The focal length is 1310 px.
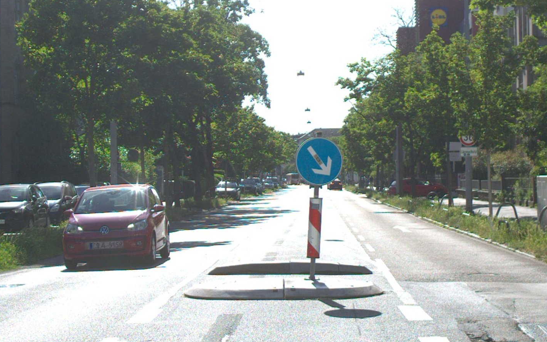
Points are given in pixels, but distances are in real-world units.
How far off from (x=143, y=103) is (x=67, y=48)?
130 inches

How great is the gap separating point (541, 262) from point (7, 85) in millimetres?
53161

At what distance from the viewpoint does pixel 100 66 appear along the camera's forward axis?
37549 mm

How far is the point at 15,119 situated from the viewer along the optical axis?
7262 cm

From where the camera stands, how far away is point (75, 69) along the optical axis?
38.5 metres

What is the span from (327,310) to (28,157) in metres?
62.5

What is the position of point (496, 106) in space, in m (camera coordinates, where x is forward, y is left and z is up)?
(37.41, -6.32, 1.81)

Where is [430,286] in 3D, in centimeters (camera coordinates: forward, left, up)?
(1830, -218, -159)

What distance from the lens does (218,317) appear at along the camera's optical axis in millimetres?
14020

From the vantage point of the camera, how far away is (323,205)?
16.5 metres

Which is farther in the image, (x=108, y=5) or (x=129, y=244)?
(x=108, y=5)

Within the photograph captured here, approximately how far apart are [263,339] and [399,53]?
66720 mm

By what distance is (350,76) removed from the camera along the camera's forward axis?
7006 centimetres

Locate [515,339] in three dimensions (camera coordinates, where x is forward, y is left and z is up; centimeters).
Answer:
(1171, -215, -148)

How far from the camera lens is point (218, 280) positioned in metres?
18.9

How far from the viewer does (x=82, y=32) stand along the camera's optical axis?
35.9 meters

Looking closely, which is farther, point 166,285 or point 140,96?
point 140,96

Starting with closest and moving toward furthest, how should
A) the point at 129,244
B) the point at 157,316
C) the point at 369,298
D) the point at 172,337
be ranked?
the point at 172,337, the point at 157,316, the point at 369,298, the point at 129,244

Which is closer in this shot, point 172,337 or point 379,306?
point 172,337

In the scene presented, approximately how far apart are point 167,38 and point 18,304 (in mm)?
21720

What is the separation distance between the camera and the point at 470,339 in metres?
11.7

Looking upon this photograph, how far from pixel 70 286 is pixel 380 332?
290 inches

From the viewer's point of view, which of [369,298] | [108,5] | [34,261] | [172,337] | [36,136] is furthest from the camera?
[36,136]
